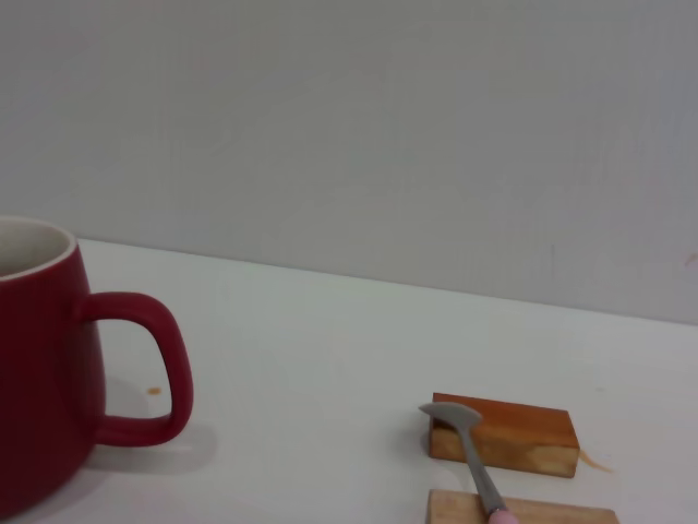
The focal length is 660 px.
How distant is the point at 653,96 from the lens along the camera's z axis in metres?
0.392

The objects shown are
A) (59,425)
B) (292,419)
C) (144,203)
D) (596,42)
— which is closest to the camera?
(59,425)

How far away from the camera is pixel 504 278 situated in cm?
45.4

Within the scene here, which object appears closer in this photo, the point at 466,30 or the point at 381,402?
the point at 381,402

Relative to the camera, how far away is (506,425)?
0.280 meters

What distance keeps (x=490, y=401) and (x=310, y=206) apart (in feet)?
0.692

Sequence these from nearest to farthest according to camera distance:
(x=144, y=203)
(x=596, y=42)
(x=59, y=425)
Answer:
1. (x=59, y=425)
2. (x=596, y=42)
3. (x=144, y=203)

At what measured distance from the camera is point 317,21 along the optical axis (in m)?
0.408

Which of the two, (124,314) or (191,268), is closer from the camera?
(124,314)

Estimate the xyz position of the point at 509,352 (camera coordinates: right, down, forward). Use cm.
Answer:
(8.9, 5.1, 38.4)

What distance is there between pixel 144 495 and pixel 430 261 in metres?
0.264

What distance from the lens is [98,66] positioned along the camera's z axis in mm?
446

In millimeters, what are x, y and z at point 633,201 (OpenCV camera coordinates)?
(174, -39, 418)

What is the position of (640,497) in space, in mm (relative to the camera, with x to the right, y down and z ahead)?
(115, 95, 270)

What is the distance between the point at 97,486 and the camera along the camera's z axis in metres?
0.248

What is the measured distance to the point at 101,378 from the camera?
25.5cm

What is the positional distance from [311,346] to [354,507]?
0.427ft

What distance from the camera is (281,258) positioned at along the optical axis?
18.86 inches

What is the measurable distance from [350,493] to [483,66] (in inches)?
10.46

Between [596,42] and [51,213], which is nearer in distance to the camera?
[596,42]

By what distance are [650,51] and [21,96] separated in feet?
1.351

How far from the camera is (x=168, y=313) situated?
23.7 centimetres

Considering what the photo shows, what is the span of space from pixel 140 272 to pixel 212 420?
0.189m
